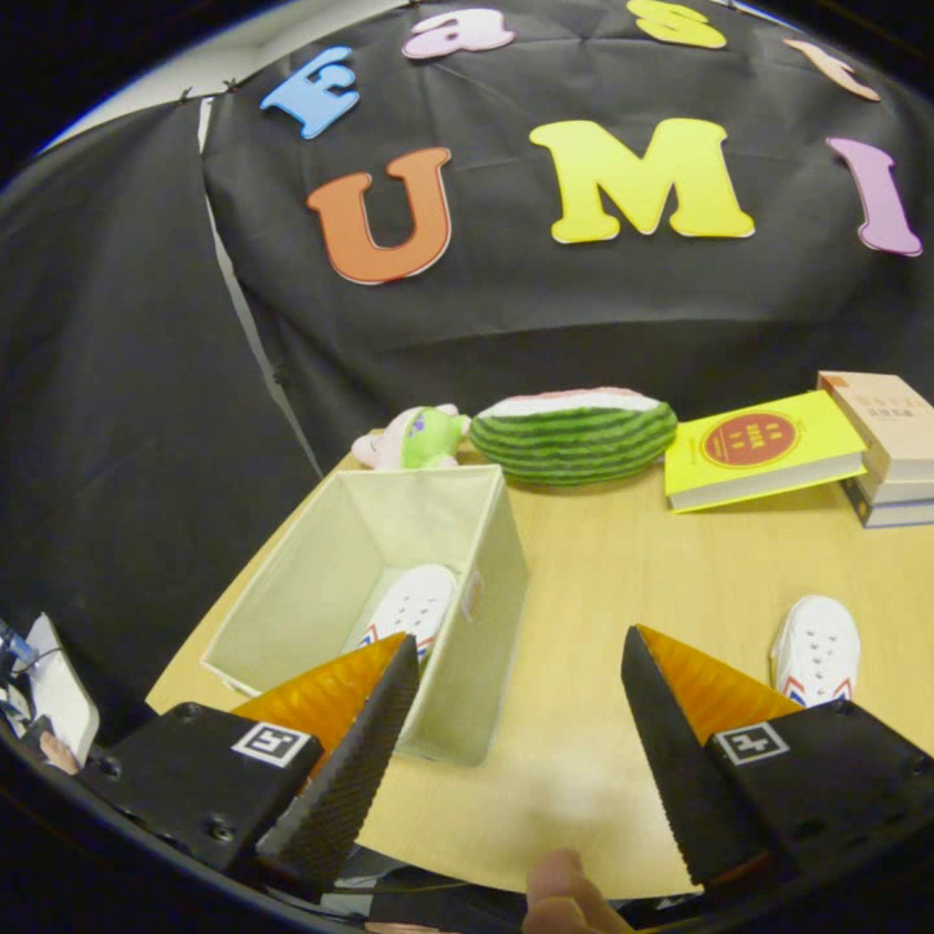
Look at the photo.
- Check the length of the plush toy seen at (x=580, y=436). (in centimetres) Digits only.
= 29.1
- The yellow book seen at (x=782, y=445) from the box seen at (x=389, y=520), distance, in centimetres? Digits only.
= 50.2
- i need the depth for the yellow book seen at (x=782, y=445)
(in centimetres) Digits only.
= 47.9
